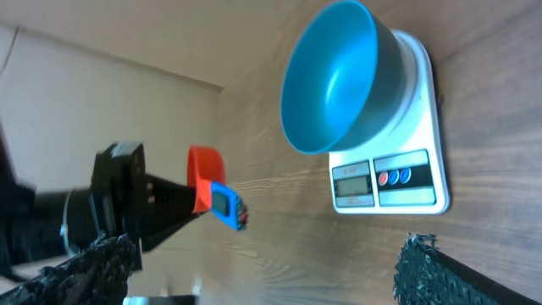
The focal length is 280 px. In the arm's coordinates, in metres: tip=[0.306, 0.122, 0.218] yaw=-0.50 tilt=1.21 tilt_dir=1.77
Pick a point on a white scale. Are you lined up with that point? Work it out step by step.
White scale: at (386, 173)
Where the gripper would land if lowered vertically: (538, 257)
Error right in the image ≈ -0.101 m
Error up in the image ≈ 0.087 m
Image right, in the arm's axes = (cos(yaw), sin(yaw)) = (cos(-0.50), sin(-0.50)) = (0.878, -0.479)
Image up, in the arm's axes = (-sin(yaw), cos(yaw)) = (0.479, 0.878)
Move = error right · image right + error up · image up = -0.101 · (0.878, -0.479) + 0.087 · (0.479, 0.878) = (-0.047, 0.125) m
New position = tip + move = (0.306, 0.122) + (-0.047, 0.125) = (0.259, 0.247) m
Distance to move = √((-0.047)² + 0.125²) = 0.134 m
Lined up (within 0.02 m)? 0.134 ≥ 0.02, so no
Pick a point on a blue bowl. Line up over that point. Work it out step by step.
Blue bowl: at (343, 85)
Where the gripper would land if lowered vertically: (538, 257)
Error right in the image ≈ -0.128 m
Error up in the image ≈ 0.211 m
Image right, in the arm's axes = (cos(yaw), sin(yaw)) = (cos(-0.50), sin(-0.50)) = (0.878, -0.479)
Image up, in the arm's axes = (-sin(yaw), cos(yaw)) = (0.479, 0.878)
Move = error right · image right + error up · image up = -0.128 · (0.878, -0.479) + 0.211 · (0.479, 0.878) = (-0.011, 0.247) m
New position = tip + move = (0.306, 0.122) + (-0.011, 0.247) = (0.295, 0.369) m
Distance to move = √((-0.011)² + 0.247²) = 0.247 m
Lined up already (within 0.02 m)? 0.247 ≥ 0.02, so no
